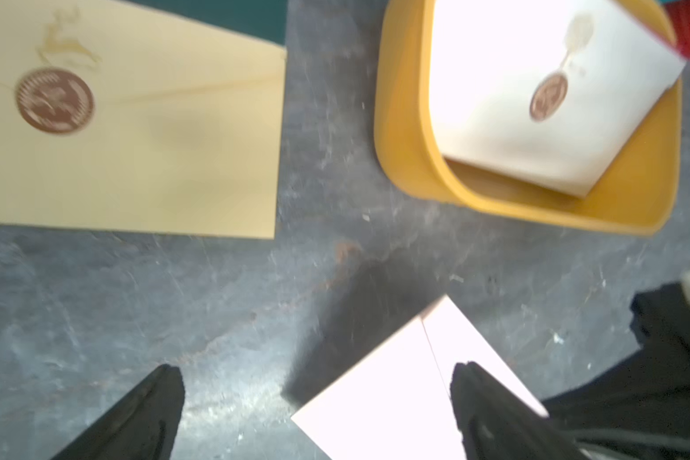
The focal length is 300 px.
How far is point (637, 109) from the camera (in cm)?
23.0
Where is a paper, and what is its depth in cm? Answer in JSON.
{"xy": [551, 72], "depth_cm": 19.8}
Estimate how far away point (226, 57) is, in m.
0.17
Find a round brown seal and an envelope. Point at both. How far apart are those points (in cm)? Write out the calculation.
Round brown seal: at (53, 96), depth ≈ 14.1 cm
Envelope: at (83, 110), depth ≈ 14.6 cm
Offset across the image ≈ 1.2 cm
Depth offset = 14.6 - 14.1 = 0.5 cm
Total distance = sqrt(offset across the image^2 + depth offset^2) = sqrt(1.2^2 + 0.5^2) = 1.3 cm
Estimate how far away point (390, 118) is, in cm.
17.3
